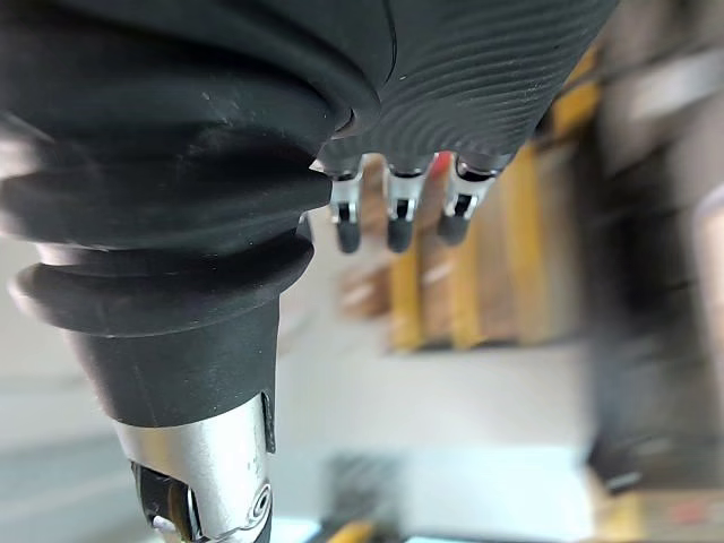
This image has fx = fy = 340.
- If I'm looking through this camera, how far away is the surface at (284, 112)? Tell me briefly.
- Roughly 1.9 inches from the viewpoint.
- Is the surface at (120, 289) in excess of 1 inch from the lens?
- yes
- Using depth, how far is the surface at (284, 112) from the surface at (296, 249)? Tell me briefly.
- Roughly 1.1 inches.
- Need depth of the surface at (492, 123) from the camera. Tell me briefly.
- Its depth is about 2.8 inches.
